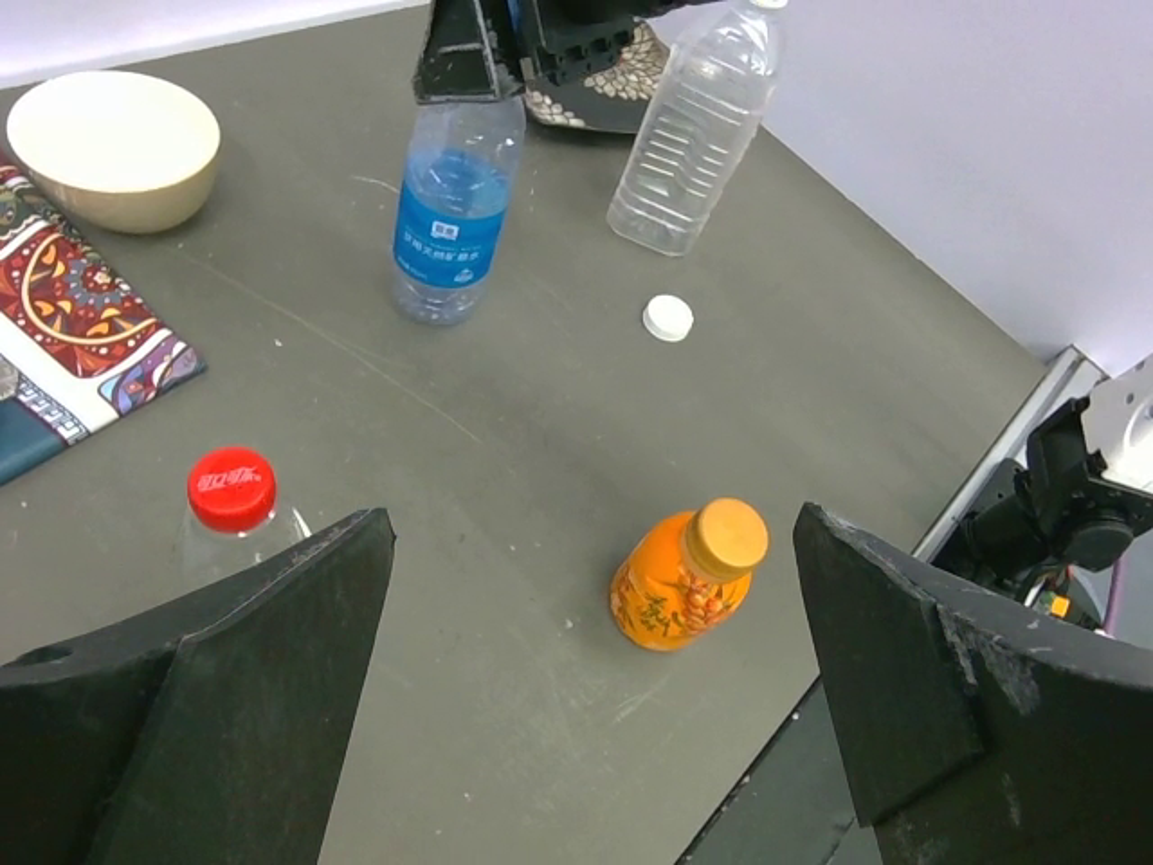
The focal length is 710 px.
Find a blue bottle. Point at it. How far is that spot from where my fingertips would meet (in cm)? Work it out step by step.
Where the fingertips would meet: pixel (590, 524), depth ≈ 14.9 cm
Blue bottle: pixel (465, 145), depth ≈ 39.5 cm
Forward = object depth - fingertip depth = 39.5 - 14.9 = 24.6 cm
Right of the fingertips ≈ -6.9 cm
Down from the fingertips ≈ -18.2 cm
Distance = sqrt(forward^2 + right^2 + down^2) = sqrt(24.6^2 + (-6.9)^2 + (-18.2)^2) = 31.4 cm
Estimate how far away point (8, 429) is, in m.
0.388
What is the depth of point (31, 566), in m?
0.364
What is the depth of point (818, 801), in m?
0.412
